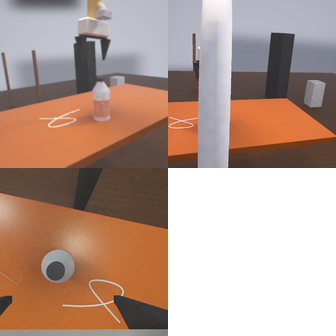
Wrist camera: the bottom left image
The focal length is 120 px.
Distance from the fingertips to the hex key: 0.280 metres.
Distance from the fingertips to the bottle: 0.072 metres.
